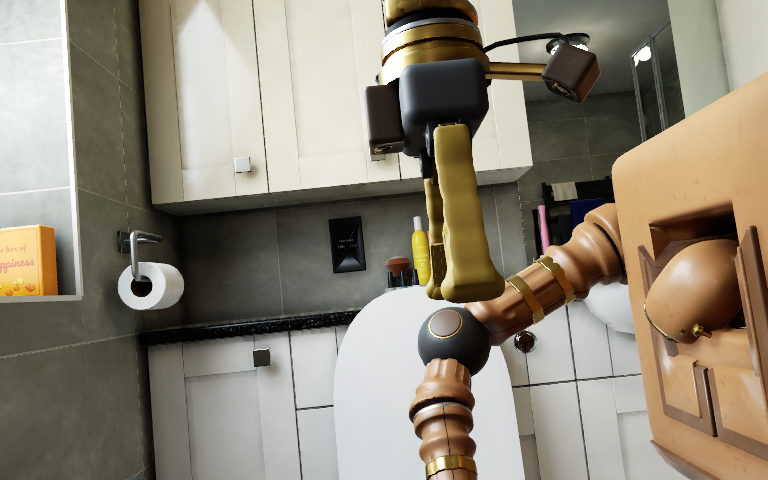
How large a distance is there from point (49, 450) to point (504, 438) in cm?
79.4

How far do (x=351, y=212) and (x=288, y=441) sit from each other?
605 millimetres

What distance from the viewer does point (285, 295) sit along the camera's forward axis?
1.51m

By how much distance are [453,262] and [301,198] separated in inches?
47.30

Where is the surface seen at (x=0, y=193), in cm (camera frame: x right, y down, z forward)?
(-68.8, -8.3, 102.6)

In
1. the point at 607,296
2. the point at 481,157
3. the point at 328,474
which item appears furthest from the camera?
the point at 481,157

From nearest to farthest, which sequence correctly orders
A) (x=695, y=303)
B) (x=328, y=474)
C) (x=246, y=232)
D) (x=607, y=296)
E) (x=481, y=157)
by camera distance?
(x=695, y=303), (x=607, y=296), (x=328, y=474), (x=481, y=157), (x=246, y=232)

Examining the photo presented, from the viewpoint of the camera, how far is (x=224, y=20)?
1.37 metres

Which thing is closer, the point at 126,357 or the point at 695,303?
the point at 695,303

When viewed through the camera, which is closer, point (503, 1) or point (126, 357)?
point (126, 357)

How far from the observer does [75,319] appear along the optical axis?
38.73 inches

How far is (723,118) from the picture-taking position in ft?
1.47

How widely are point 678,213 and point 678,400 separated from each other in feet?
0.60

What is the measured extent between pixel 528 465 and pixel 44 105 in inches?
46.57

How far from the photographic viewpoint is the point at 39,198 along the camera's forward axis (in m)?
1.02

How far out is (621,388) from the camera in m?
1.22

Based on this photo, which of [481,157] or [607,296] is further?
[481,157]

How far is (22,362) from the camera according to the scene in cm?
83.2

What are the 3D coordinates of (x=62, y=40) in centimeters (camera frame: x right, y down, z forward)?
(-59.0, -36.6, 104.8)

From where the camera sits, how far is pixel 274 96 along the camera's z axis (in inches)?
53.32

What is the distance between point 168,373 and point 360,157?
63.9 centimetres

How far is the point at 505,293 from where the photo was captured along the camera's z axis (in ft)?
2.38

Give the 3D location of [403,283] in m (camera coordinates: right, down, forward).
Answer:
(0.047, 0.105, 1.377)
